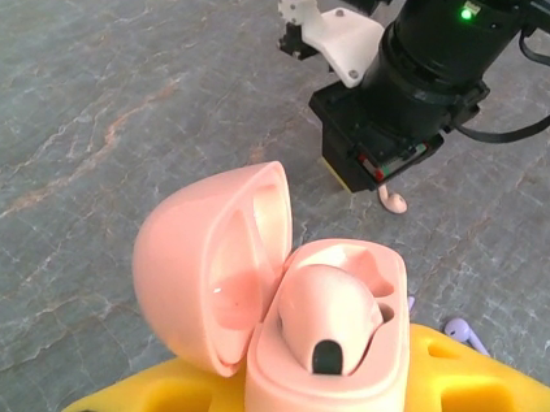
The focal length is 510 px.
- How far does the camera sit from the point at 294,89? Use inches. Format: JSON
- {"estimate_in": 18.0}
- How far does the camera sit from the point at 411,91? Use inches. Format: JSON
- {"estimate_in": 10.5}
- How far does the camera sit from the point at 151,7? Use inches. Format: JSON
- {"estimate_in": 19.7}
- How far does the camera sit from the point at 520,66? Use inches. Format: JSON
- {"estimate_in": 20.2}
- How far does the camera sit from the point at 51,218? Use inches. Format: JSON
- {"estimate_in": 14.2}
- How far does the camera sit from the point at 314,30? Use inches. Format: JSON
- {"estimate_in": 12.8}
- So how far away from us is the point at 450,355 in this picture? Use inches. Format: JSON
- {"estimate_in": 2.9}
- Straight-line distance, the point at 51,218 to the point at 450,355? Use inches. Format: JSON
- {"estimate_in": 13.3}
